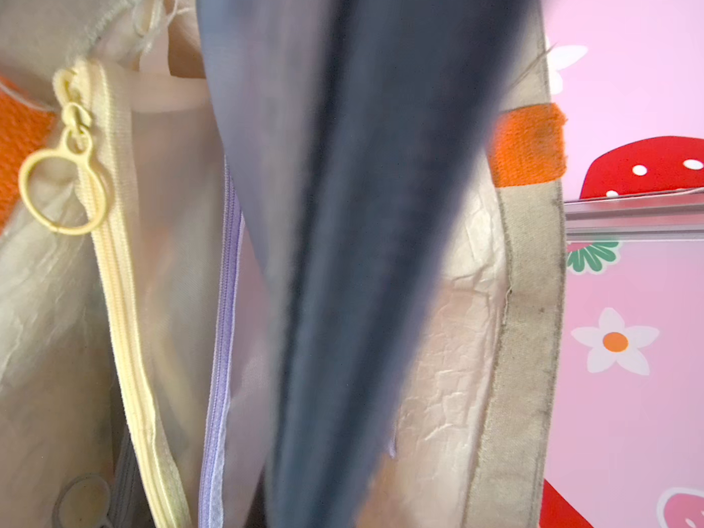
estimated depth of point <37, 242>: 8.8 cm.
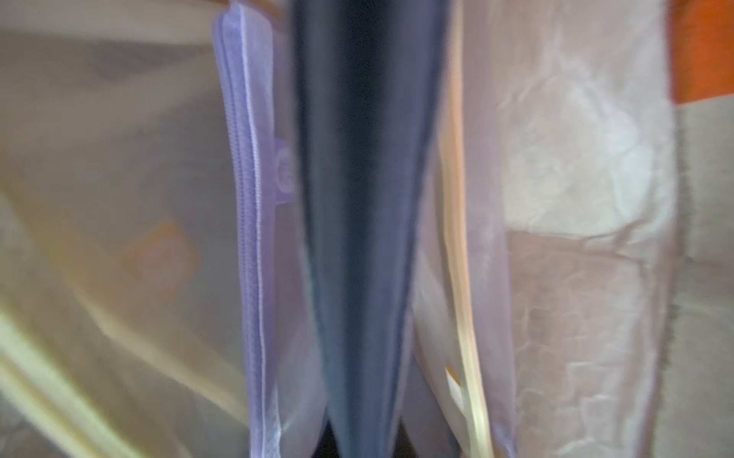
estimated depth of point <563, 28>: 9.6 cm.
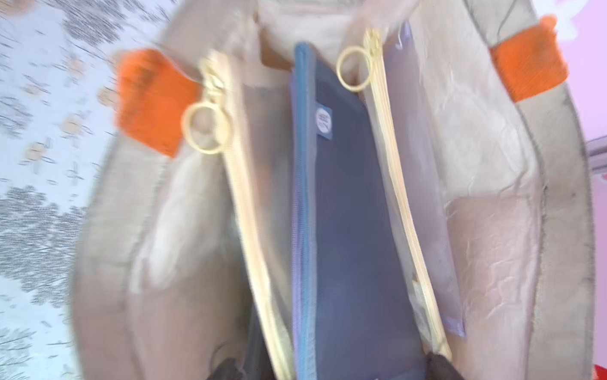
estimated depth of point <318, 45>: 19.9 cm.
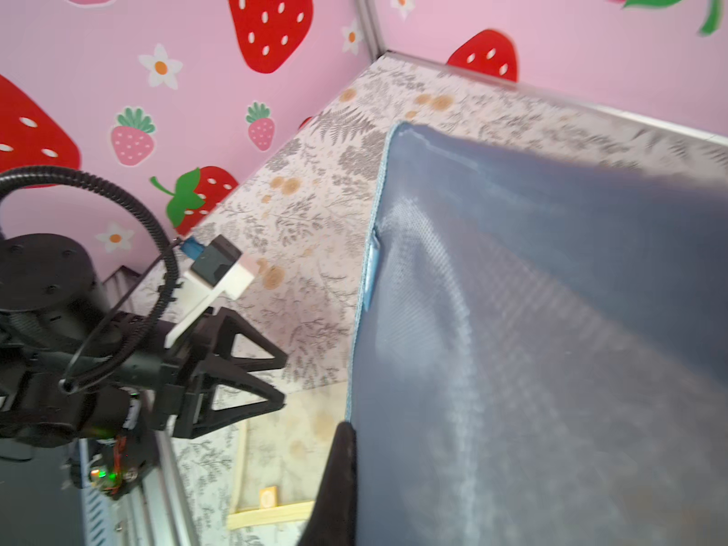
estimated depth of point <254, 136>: 65.6 cm.
